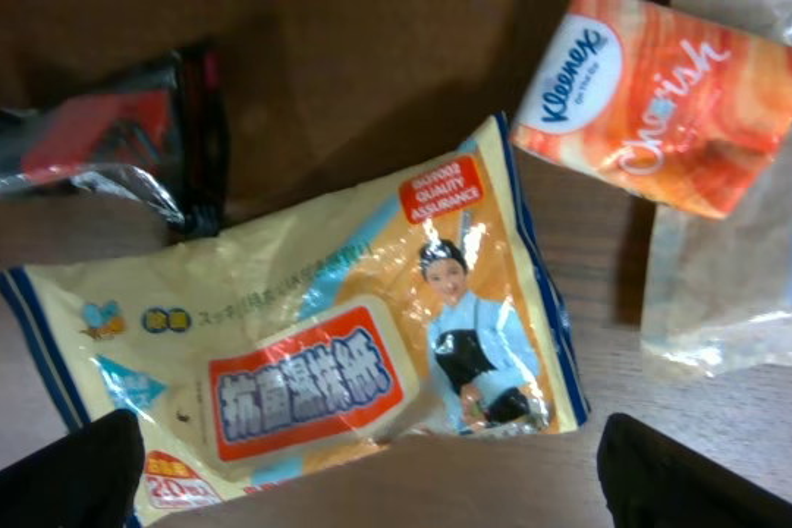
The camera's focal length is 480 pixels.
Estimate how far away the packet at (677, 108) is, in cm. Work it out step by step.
Physical size: about 7.3 cm
Edges: (543, 62), (779, 143)
Size in pixels = sqrt((779 - 543)^2 + (143 - 62)^2) = 250 px
Distance from the camera = focal length * physical size / size in pixels = 480 * 7.3 / 250 = 14.0 cm
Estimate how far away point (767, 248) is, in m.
0.16
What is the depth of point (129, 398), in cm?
19.2
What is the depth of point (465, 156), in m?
0.16
